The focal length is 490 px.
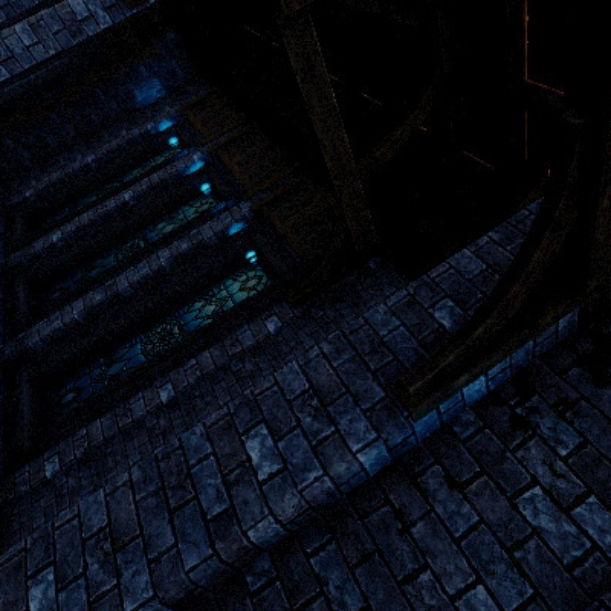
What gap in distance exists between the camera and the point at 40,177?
45.6 feet

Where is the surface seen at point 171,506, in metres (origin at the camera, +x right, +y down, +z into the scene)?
(-0.82, 1.18, 3.17)

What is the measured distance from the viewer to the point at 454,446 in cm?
315

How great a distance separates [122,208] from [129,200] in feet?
0.82

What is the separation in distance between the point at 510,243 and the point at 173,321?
716 cm

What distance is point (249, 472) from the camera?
3142mm

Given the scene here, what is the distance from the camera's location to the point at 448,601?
2.75 m

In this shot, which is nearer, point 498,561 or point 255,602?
point 498,561

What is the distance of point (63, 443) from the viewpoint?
25.8ft

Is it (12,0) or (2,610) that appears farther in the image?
(12,0)

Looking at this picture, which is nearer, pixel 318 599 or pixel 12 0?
pixel 318 599

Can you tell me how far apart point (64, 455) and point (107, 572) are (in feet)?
17.5

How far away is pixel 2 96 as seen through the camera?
1280 centimetres

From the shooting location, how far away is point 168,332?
9.28m

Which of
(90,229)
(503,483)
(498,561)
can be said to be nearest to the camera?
(498,561)

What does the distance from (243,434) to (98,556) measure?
3.51ft

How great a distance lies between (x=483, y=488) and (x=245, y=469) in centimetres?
139

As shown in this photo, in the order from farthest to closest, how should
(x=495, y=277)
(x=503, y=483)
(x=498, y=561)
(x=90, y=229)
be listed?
(x=90, y=229) > (x=495, y=277) > (x=503, y=483) > (x=498, y=561)

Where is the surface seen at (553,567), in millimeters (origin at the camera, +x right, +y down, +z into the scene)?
(1232, 1270, 2693)

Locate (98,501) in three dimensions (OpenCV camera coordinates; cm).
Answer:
(-134, 122, 334)

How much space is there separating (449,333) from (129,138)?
42.8ft

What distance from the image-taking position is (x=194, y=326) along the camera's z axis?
30.1 feet

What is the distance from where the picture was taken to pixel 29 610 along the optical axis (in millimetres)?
3082
